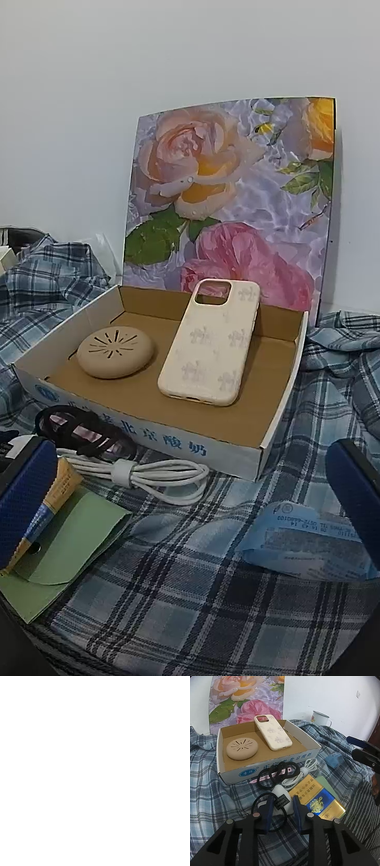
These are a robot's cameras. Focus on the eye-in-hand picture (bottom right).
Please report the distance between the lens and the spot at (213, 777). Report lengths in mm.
132
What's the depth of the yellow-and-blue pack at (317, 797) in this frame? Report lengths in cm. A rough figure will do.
13
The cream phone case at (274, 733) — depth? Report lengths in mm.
239
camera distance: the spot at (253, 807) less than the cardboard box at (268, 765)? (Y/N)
Y
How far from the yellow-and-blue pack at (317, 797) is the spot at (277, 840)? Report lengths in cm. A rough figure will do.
9
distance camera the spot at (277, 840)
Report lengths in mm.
100
